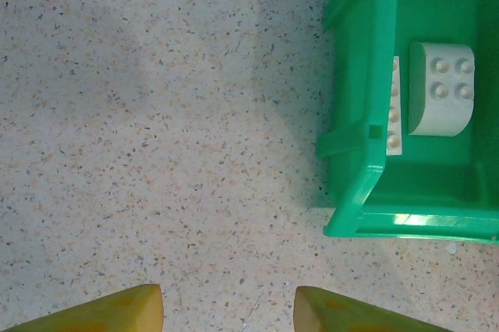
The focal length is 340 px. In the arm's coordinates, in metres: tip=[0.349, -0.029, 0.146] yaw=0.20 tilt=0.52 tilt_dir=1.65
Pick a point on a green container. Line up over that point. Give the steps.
Green container: at (436, 190)
Where the gripper would land: (215, 240)
Error right in the picture ≈ 0.154 m
Error up in the picture ≈ 0.034 m
Picture right, in the arm's axes = (cos(yaw), sin(yaw)) = (cos(0.20), sin(0.20)) = (0.980, 0.199)
Picture up, in the arm's axes = (-sin(yaw), cos(yaw)) = (-0.199, 0.980)
Move = error right * picture right + error up * picture up = 0.154 * (0.980, 0.199) + 0.034 * (-0.199, 0.980) = (0.144, 0.064) m
Target = tip + move = (0.349, -0.029) + (0.144, 0.064) = (0.493, 0.035) m
Length of the move = sqrt(0.144^2 + 0.064^2) = 0.158 m
Lined up before moving (within 0.02 m)? 0.158 >= 0.02, so no
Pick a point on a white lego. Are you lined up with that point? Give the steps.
White lego: at (442, 67)
Where the gripper would land: (215, 240)
Error right in the picture ≈ 0.144 m
Error up in the picture ≈ 0.113 m
Picture right, in the arm's axes = (cos(yaw), sin(yaw)) = (cos(0.20), sin(0.20)) = (0.980, 0.199)
Picture up, in the arm's axes = (-sin(yaw), cos(yaw)) = (-0.199, 0.980)
Move = error right * picture right + error up * picture up = 0.144 * (0.980, 0.199) + 0.113 * (-0.199, 0.980) = (0.119, 0.139) m
Target = tip + move = (0.349, -0.029) + (0.119, 0.139) = (0.468, 0.110) m
Length of the move = sqrt(0.119^2 + 0.139^2) = 0.183 m
Lined up (within 0.02 m)? 0.183 >= 0.02, so no
